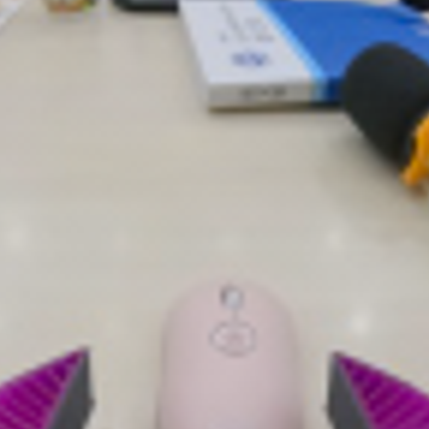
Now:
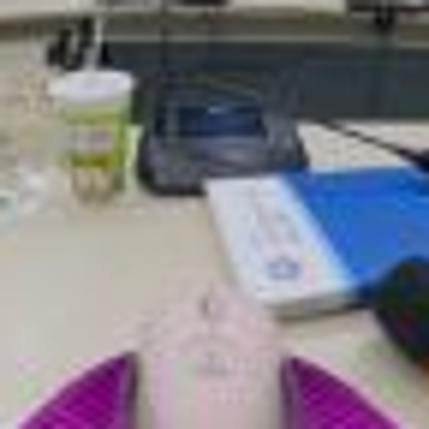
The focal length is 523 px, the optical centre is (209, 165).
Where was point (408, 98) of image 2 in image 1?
out of view
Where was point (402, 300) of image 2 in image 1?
[371, 83]
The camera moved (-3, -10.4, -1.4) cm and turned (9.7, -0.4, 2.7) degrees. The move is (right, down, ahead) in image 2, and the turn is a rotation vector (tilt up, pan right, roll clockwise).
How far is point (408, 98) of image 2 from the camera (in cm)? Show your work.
Match in image 1: out of view, so can't triangulate
Depth by eye ≈ 214.8 cm
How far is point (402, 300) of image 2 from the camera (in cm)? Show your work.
Match in image 1: (371, 83)
Lens distortion: too large to triangulate
Depth by eye ≈ 35.7 cm
